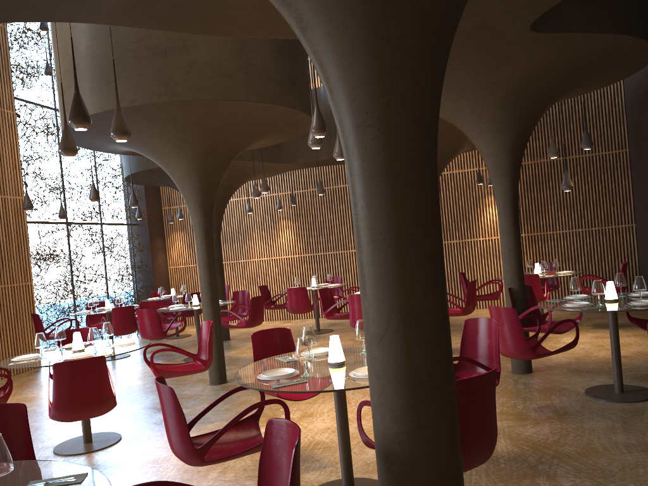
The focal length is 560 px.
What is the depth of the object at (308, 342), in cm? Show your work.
Opposite edges: (306, 326), (312, 359)
Actual size ≈ 29.7 cm
Apparent size = sqrt((312 - 306)^2 + (359 - 326)^2) = 34 px
Distance = focal length * actual size / apparent size = 560 * 29.7 / 34 = 489.2 cm
